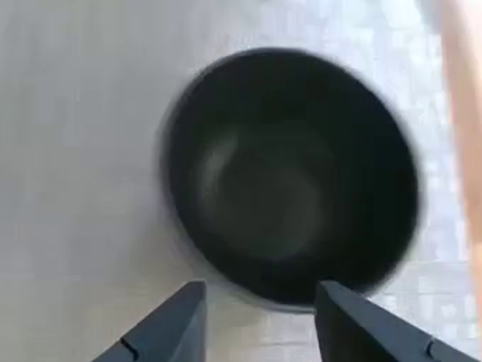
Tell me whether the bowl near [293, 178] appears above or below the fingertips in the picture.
above

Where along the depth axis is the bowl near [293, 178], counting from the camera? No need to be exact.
roughly 304mm

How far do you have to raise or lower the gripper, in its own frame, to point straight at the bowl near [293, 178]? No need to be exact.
down: 24mm

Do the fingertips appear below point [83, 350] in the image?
no

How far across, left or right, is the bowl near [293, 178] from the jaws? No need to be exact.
right: 35mm

